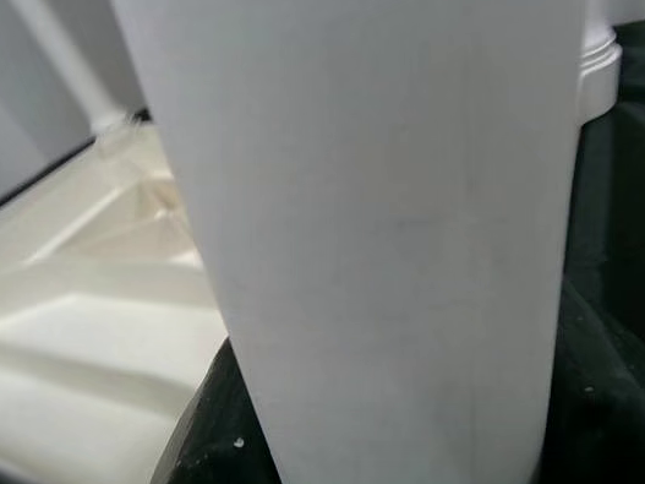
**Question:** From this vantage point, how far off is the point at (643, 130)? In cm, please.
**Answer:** 34.6 centimeters

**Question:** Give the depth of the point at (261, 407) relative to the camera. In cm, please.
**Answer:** 5.6 centimeters

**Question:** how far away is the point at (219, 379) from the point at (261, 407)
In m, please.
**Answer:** 0.010 meters

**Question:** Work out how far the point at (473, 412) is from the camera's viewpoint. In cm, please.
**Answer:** 5.3 centimeters

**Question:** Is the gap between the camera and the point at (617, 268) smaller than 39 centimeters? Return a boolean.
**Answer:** true

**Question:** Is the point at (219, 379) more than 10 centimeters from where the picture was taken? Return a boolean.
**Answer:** false

